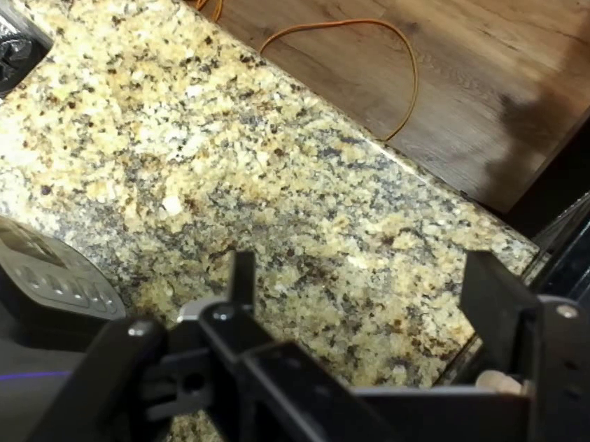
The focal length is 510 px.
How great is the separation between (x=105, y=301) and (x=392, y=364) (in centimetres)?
17.6

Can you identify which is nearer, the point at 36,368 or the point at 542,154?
the point at 36,368

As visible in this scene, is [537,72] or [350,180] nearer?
[350,180]

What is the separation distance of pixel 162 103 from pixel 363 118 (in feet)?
3.21

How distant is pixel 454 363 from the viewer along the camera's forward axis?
309mm

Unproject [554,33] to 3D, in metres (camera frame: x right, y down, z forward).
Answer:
(0.643, -0.465, 1.317)

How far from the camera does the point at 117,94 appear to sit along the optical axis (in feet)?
1.33

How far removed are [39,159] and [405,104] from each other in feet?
3.50

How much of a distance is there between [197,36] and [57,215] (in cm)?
17.9

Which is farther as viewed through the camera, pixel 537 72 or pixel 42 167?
pixel 537 72

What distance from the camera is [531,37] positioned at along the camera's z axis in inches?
52.12

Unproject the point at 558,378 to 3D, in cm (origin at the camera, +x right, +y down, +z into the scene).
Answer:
(4.7, 2.8, 9.4)

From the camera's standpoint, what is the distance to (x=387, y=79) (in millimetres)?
1343

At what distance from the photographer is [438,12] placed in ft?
4.52

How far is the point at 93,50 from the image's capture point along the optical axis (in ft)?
1.38

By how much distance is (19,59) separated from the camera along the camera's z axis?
598 millimetres

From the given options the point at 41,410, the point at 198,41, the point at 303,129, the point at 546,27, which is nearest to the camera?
the point at 41,410

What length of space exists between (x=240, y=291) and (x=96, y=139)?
12.08 inches

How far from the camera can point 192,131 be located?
1.266 feet

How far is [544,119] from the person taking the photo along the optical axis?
1.26 meters

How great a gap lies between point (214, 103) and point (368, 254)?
16.4 cm

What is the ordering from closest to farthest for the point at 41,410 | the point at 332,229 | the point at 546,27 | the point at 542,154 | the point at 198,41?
the point at 41,410
the point at 332,229
the point at 198,41
the point at 542,154
the point at 546,27

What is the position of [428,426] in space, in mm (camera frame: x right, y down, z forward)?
(23, 36, 90)
